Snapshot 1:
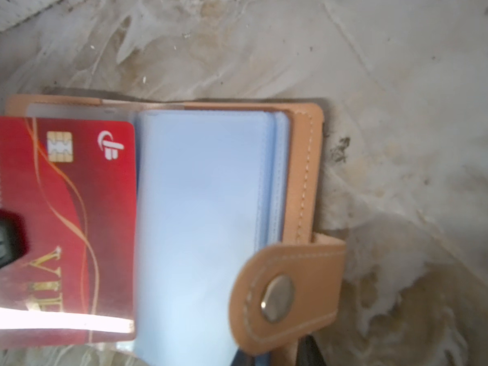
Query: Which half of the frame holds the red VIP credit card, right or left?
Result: left
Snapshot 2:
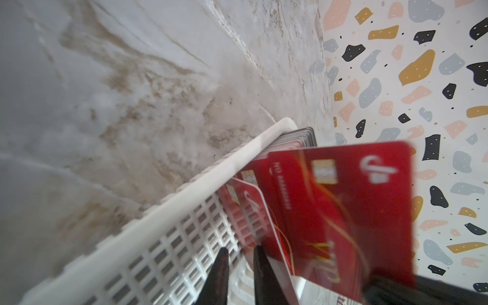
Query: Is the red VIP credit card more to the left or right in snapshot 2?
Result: right
